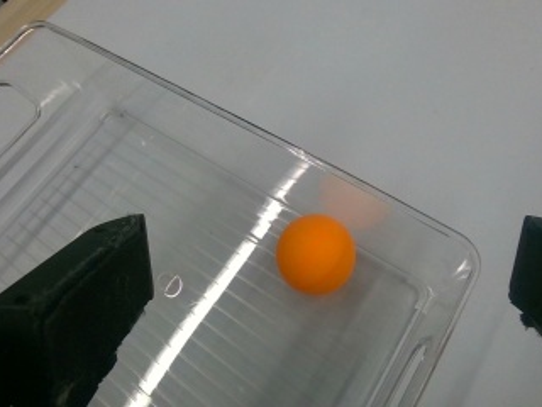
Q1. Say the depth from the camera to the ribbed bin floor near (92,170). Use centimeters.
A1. 25.9 centimeters

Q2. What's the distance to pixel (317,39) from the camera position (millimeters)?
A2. 269 millimeters

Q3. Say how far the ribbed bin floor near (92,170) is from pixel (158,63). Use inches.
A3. 3.8 inches

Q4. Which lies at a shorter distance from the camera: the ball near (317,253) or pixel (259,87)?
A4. the ball near (317,253)

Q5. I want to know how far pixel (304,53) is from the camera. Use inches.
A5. 10.5 inches

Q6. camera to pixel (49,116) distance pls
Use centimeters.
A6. 28.7 centimeters

